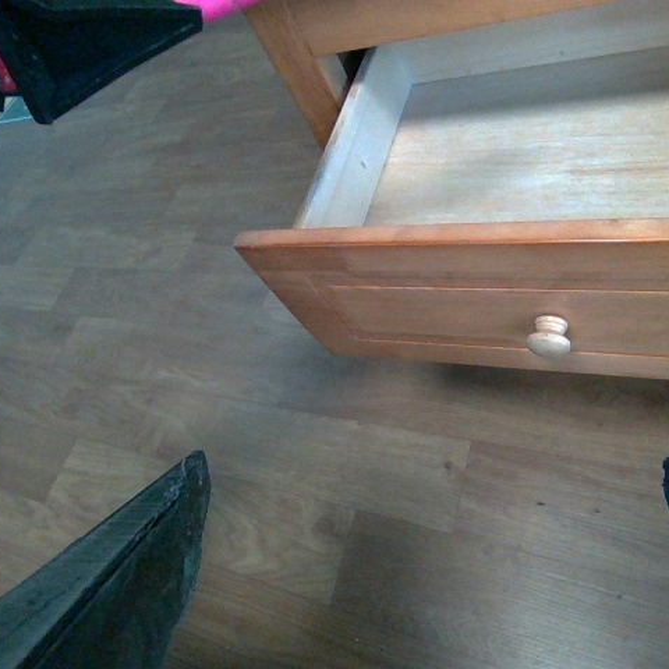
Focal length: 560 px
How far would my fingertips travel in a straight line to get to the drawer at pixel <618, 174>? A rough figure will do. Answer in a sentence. The drawer at pixel <618, 174> sits 37 cm from the gripper's fingertips.
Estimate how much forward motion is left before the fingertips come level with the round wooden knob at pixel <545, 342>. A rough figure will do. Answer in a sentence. Depth-wise, along the approach, the round wooden knob at pixel <545, 342> lies in front of the fingers by 19 cm.
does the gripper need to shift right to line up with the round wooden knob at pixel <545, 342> Yep.
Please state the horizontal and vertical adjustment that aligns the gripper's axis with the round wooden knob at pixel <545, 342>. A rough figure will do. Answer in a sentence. In gripper coordinates, pointing the fingers straight at the round wooden knob at pixel <545, 342> calls for a shift of 8 cm right and 9 cm down.
